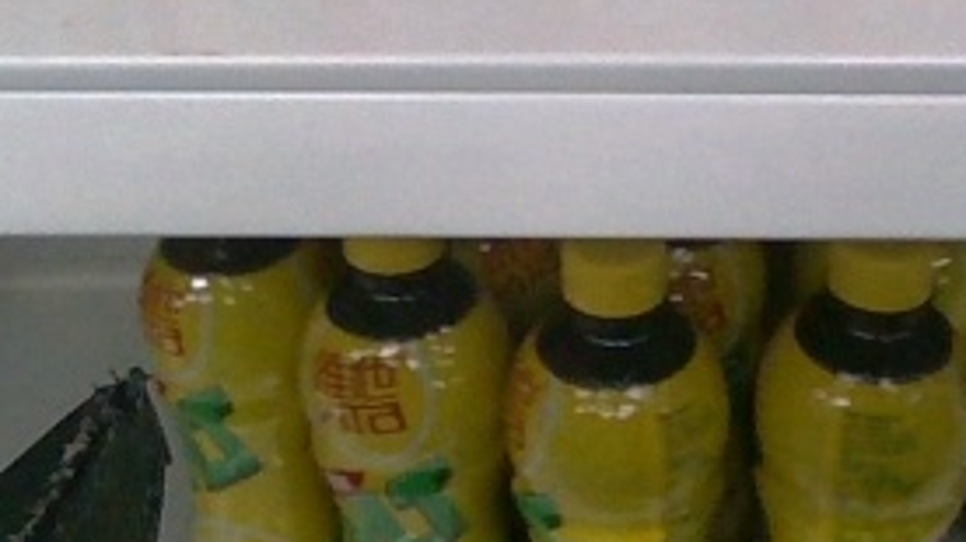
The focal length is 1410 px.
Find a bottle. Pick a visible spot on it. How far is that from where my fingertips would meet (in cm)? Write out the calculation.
Where the fingertips would meet: at (724, 439), depth ~ 10.0 cm
Bottle: at (614, 386), depth ~ 39.8 cm
Forward = object depth - fingertip depth = 39.8 - 10.0 = 29.8 cm
Right of the fingertips ~ -0.5 cm
Down from the fingertips ~ 5.2 cm
Distance = sqrt(forward**2 + right**2 + down**2) = sqrt(29.8**2 + (-0.5)**2 + 5.2**2) = 30.3 cm
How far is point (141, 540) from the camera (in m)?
0.098
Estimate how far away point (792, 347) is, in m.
0.414
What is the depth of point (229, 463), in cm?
47.7
